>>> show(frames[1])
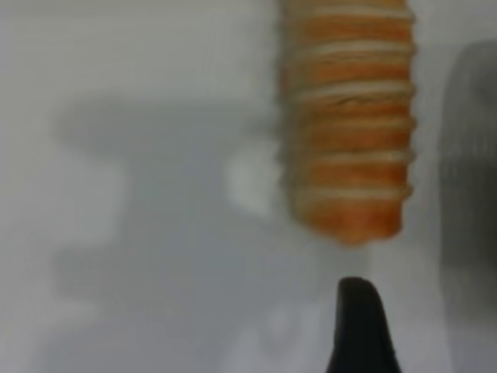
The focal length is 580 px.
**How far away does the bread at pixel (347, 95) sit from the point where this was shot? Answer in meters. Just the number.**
0.263

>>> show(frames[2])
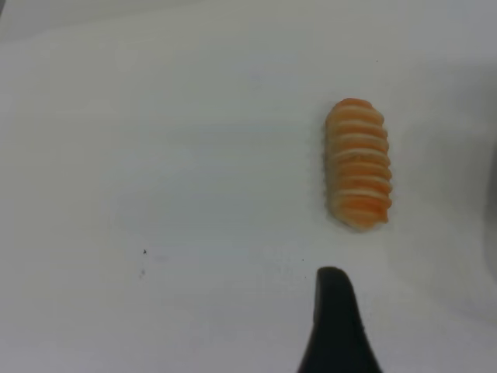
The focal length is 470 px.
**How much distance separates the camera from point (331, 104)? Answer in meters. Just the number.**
0.554

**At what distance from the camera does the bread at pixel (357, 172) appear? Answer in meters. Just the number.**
0.466

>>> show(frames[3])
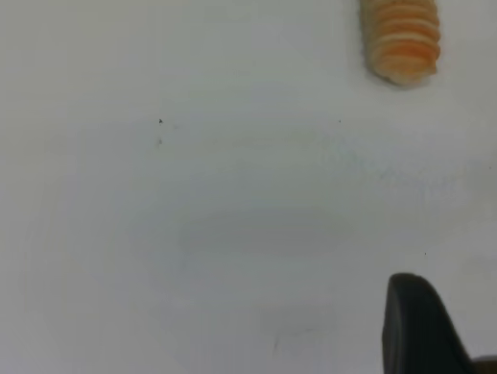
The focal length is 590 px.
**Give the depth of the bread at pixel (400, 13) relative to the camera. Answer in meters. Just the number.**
0.499

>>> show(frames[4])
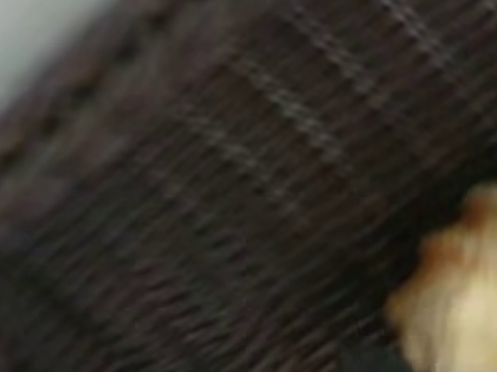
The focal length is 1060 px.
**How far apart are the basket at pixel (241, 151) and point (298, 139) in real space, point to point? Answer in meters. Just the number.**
0.018

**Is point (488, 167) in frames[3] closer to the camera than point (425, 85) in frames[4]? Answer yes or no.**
No.

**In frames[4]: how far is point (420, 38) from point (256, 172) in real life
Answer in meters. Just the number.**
0.064

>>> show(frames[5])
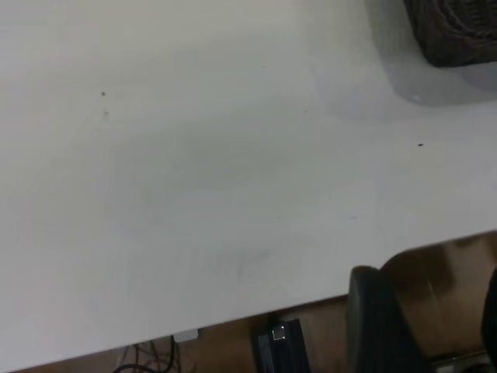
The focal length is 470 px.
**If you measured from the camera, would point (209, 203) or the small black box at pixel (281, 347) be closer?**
point (209, 203)

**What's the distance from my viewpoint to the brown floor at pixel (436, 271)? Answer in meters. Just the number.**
1.162

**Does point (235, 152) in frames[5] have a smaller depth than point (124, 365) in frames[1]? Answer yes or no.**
No.

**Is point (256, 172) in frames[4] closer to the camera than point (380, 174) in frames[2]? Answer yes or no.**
Yes.

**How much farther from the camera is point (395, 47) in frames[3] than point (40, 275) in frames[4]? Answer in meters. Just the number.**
0.177

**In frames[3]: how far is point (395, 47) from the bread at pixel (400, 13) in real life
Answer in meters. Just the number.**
0.035

